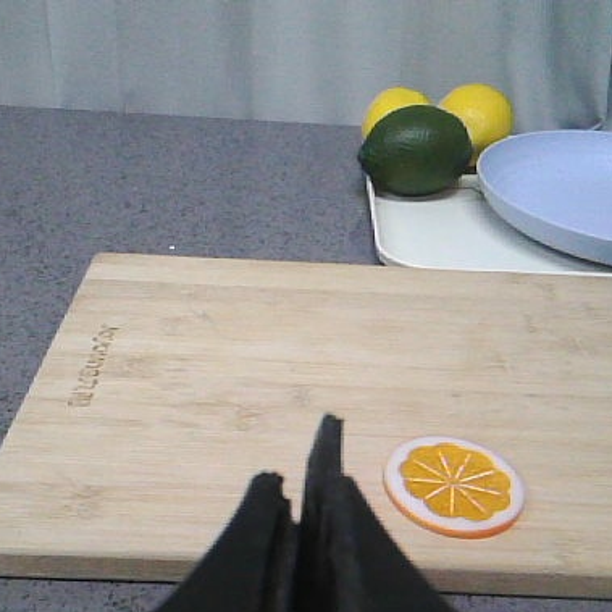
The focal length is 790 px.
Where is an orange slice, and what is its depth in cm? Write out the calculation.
Location: (448, 483)
Edges: (386, 464), (521, 509)
Size in the image = sqrt((521 - 386)^2 + (509 - 464)^2) = 142 px
Real size: about 5.7 cm
Distance = focal length * real size / size in the image = 790 * 5.7 / 142 = 31.7 cm
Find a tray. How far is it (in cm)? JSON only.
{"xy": [448, 230], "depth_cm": 58.1}
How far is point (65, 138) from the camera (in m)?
0.701
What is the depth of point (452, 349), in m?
0.422
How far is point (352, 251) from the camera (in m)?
0.549
